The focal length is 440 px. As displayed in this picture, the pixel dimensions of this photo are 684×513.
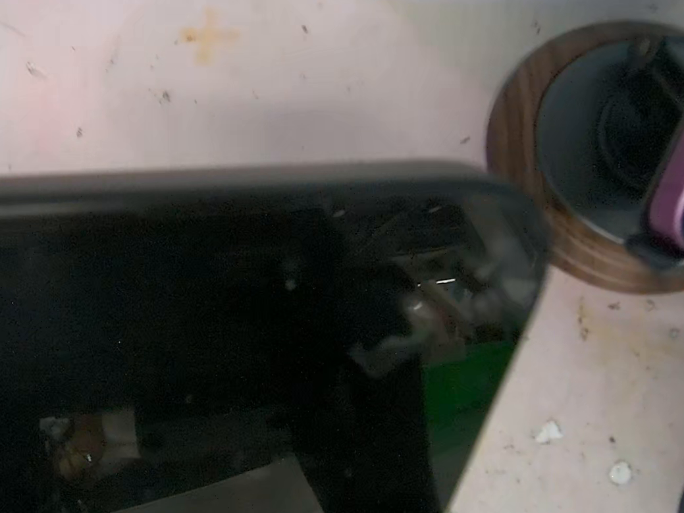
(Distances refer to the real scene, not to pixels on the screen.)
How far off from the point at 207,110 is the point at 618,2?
0.530ft

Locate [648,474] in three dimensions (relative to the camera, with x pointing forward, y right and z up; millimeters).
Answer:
(173, 94, -66)

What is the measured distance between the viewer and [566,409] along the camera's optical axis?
17.3cm

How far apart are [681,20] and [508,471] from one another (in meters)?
0.17

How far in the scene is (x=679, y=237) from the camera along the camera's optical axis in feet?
0.43

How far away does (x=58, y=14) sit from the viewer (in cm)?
17.3

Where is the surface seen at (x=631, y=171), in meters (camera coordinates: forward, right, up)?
(0.182, 0.090, 0.025)

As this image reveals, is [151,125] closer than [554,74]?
Yes

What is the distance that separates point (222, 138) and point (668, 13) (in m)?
0.17

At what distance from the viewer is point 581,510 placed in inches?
6.56

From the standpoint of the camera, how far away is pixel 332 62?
18.9 cm

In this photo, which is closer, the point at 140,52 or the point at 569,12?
the point at 140,52

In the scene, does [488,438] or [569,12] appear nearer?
[488,438]

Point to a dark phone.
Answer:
(486, 240)

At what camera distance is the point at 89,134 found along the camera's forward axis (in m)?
0.16

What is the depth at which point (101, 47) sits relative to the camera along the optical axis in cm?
17.3

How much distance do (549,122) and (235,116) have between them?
4.37 inches

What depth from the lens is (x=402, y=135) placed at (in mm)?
187
